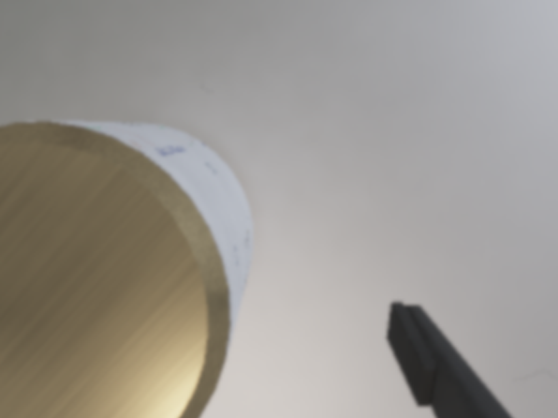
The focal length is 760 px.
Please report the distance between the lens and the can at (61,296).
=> approx. 139 millimeters
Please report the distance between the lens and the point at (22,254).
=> approx. 138 millimeters
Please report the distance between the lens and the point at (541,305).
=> approx. 251 millimeters
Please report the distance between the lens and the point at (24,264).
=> approx. 139 millimeters
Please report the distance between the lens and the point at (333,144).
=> approx. 246 millimeters
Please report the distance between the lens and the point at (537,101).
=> approx. 244 millimeters
